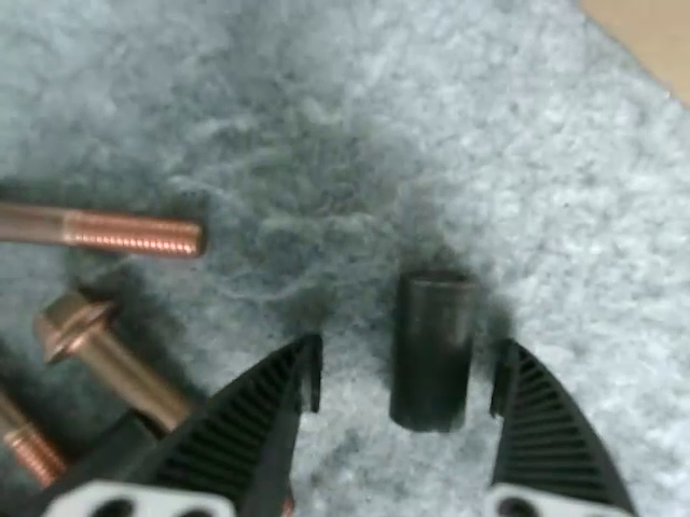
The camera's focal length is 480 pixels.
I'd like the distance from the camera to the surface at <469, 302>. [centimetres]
10.4 cm

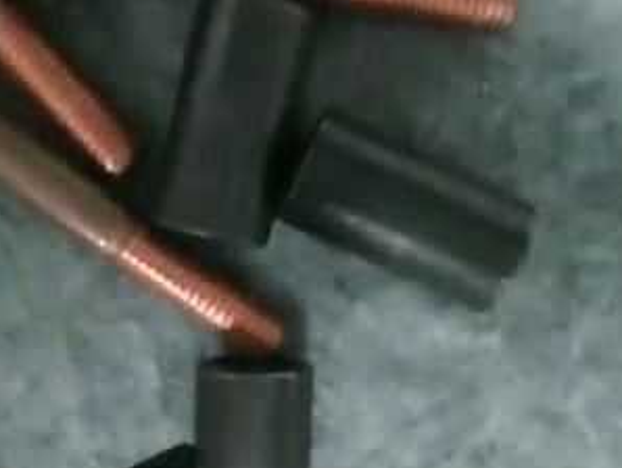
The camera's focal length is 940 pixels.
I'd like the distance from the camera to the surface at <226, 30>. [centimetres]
13.0 cm

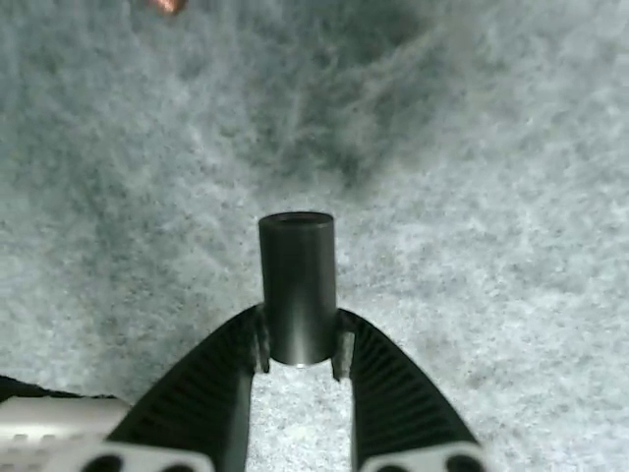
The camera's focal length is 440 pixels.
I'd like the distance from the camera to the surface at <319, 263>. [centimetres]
11.0 cm

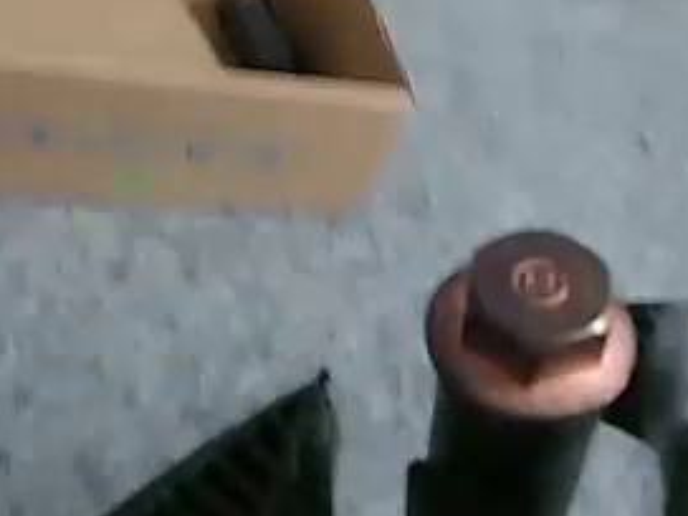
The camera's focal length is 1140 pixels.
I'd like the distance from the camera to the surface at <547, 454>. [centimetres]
11.6 cm

